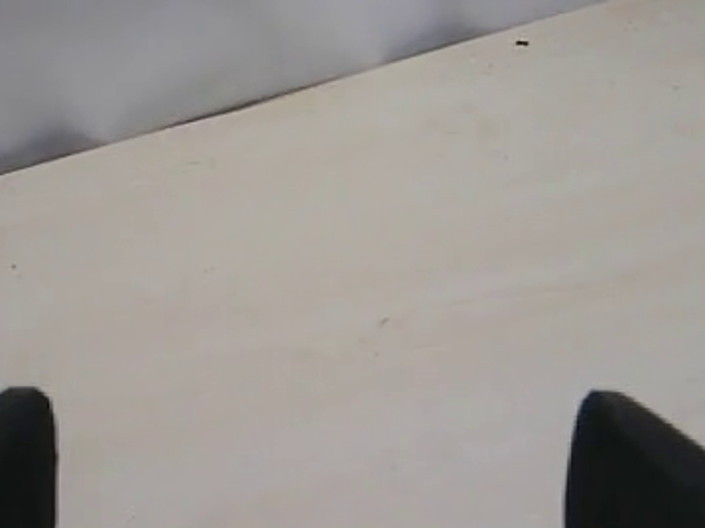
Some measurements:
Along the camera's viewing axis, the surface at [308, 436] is 40.6 centimeters out.
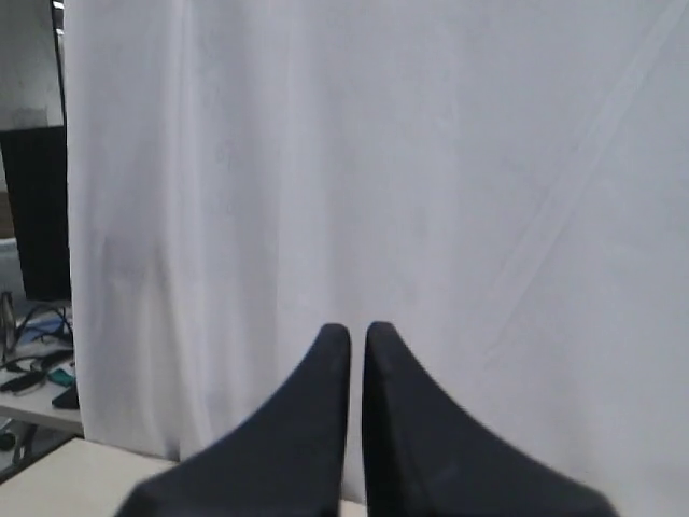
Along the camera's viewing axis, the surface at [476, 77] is 63.1 centimeters out.
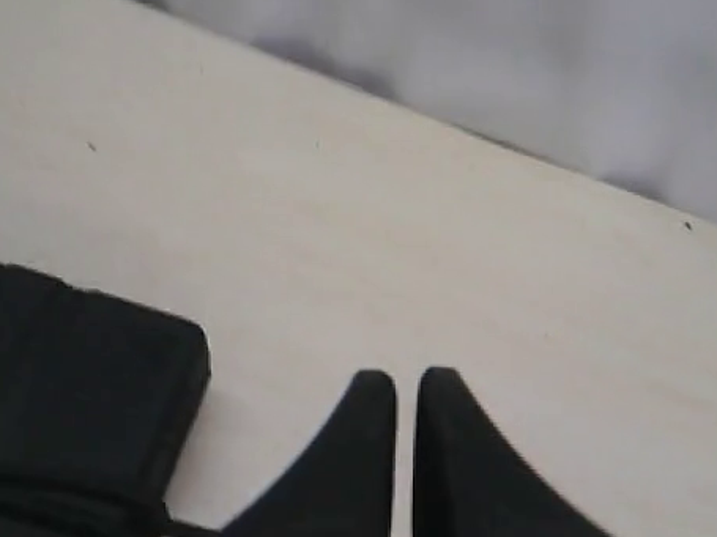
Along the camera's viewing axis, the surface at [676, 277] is 56.9 centimeters out.
